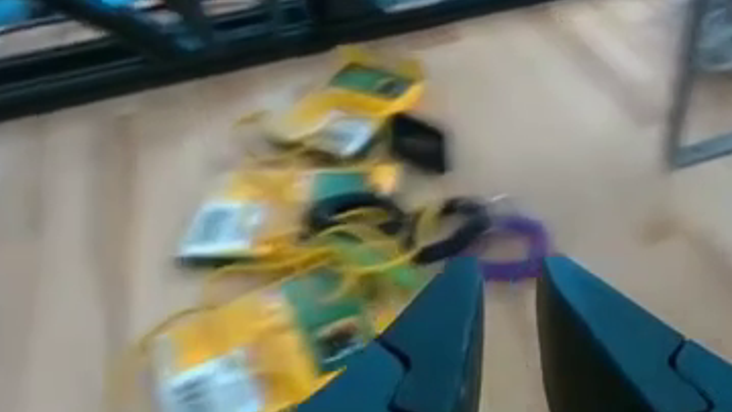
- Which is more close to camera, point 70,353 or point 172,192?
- point 70,353
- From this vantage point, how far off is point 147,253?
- approx. 15.8 inches
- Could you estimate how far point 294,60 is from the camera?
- approx. 21.8 inches
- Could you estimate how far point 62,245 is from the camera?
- approx. 16.5 inches
